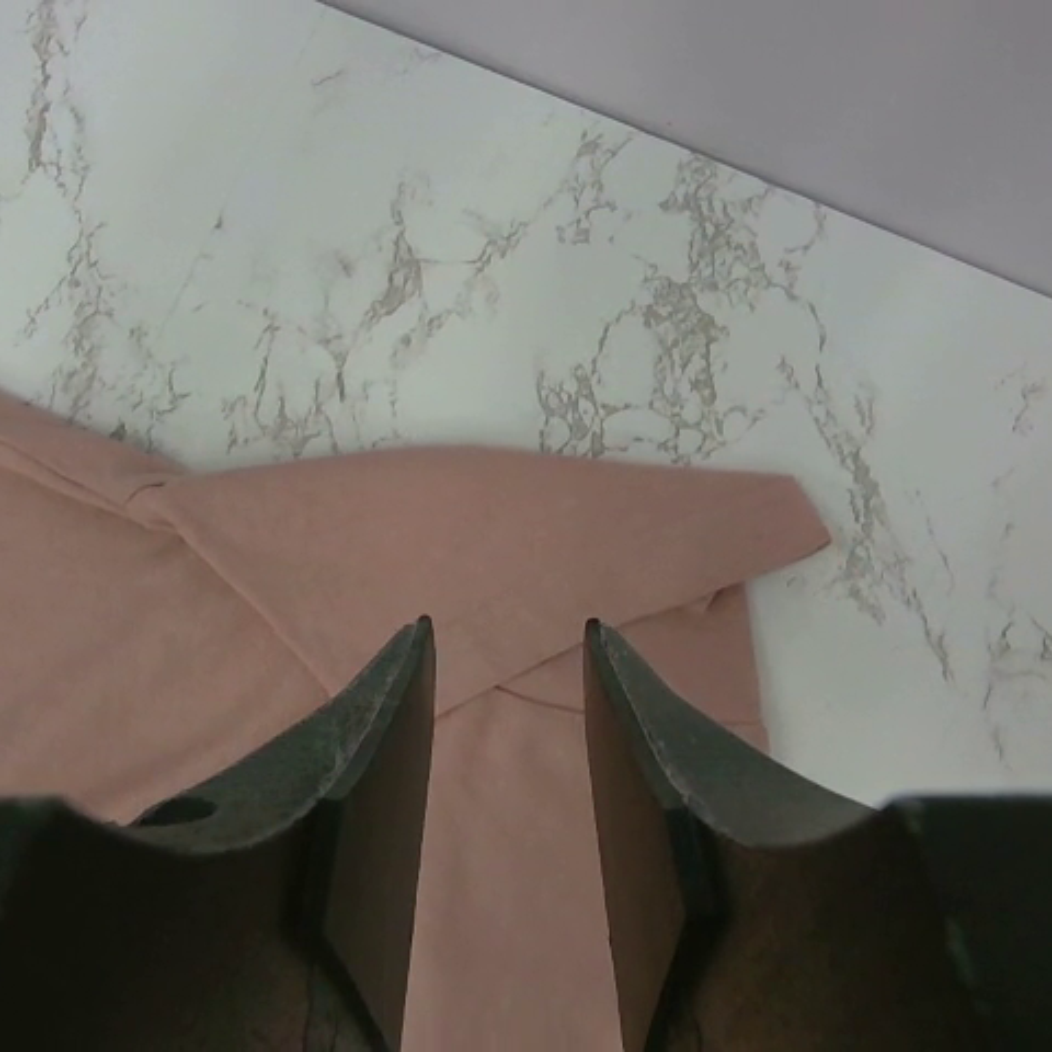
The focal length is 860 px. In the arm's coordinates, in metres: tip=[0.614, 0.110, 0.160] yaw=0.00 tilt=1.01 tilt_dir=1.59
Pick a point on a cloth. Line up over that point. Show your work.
Cloth: at (66, 614)
Spot straight below the gripper: (523, 649)
Gap right in the image ≈ -0.159 m
Gap up in the image ≈ 0.013 m
Image right, in the arm's axes = (cos(yaw), sin(yaw)) = (cos(0.00), sin(0.00)) = (1.000, 0.000)
Image up, in the arm's axes = (-sin(yaw), cos(yaw)) = (0.000, 1.000)
Move = gap right × image right + gap up × image up = -0.159 × (1.000, 0.000) + 0.013 × (0.000, 1.000) = (-0.159, 0.013) m
New position = tip + move = (0.614, 0.110) + (-0.159, 0.013) = (0.455, 0.123) m
Distance to move = √((-0.159)² + 0.013²) = 0.160 m
Already lined up (within 0.02 m)? 0.160 ≥ 0.02, so no
